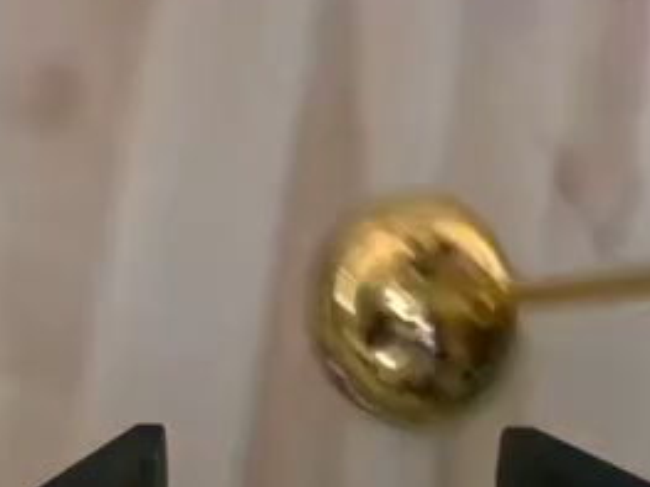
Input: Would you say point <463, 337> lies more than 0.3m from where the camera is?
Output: nope
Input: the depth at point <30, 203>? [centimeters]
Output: 17.5cm
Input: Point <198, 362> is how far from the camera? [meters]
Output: 0.186m
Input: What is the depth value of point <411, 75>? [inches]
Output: 8.5in
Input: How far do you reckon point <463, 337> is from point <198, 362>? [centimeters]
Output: 6.9cm
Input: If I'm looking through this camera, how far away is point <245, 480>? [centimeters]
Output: 18.8cm
